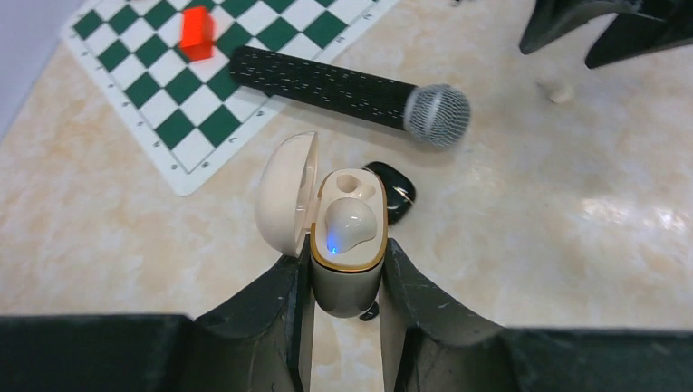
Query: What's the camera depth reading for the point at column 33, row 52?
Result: Maybe 49.6 cm.
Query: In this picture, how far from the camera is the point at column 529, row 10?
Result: 36.3 cm or so.
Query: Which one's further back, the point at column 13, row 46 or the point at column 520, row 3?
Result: That's the point at column 13, row 46.
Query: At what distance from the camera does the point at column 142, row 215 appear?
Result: That's 39.0 cm.
